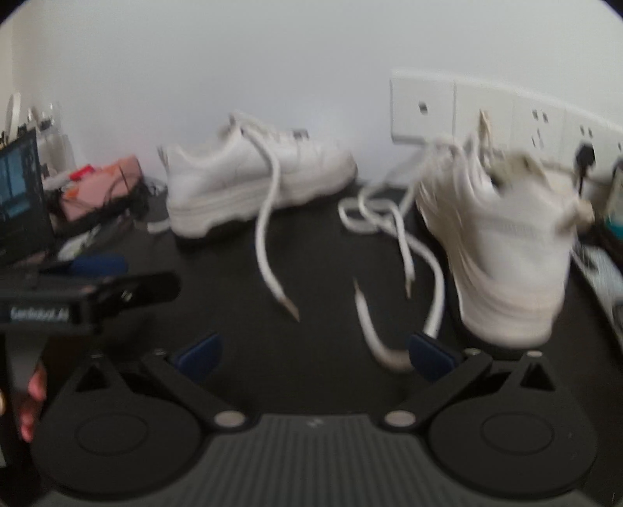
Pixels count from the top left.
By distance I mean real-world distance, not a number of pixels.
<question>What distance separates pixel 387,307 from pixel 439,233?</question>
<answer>~95 millimetres</answer>
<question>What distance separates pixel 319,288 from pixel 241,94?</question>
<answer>~352 millimetres</answer>
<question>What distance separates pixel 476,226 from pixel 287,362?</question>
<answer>~145 millimetres</answer>
